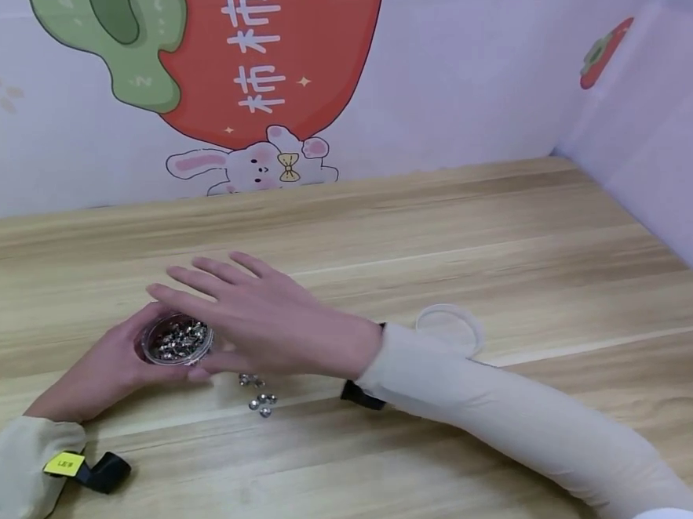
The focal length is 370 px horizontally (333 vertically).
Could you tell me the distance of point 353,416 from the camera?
0.345m

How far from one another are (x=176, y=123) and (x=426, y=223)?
35.9 centimetres

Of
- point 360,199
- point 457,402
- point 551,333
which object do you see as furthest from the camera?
point 360,199

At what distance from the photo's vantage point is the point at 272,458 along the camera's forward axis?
0.315m

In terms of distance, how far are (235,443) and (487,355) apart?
0.872ft

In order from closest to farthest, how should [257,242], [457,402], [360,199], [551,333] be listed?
[457,402] < [551,333] < [257,242] < [360,199]

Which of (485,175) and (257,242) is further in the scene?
(485,175)

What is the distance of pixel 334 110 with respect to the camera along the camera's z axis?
0.484 m

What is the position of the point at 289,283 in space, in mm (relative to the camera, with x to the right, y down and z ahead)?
(-47, 22, 299)

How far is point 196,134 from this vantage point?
47.0cm

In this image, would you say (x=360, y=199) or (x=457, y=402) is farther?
(x=360, y=199)

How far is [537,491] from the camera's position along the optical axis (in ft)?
1.016

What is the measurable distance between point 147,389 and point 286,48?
0.430 meters

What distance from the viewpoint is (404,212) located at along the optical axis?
21.29 inches

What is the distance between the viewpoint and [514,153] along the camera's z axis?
638 mm

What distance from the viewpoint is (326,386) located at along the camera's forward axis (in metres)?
0.363

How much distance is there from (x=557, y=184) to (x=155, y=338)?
0.609 metres

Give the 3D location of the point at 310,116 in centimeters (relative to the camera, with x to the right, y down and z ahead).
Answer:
(-4.8, -20.8, 48.4)

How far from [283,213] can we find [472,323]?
0.295 meters

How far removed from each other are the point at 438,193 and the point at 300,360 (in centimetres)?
40.3

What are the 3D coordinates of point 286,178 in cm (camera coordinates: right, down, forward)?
(-9.2, -13.6, 55.6)

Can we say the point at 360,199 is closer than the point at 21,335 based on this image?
No

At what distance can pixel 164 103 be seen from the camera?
420 millimetres
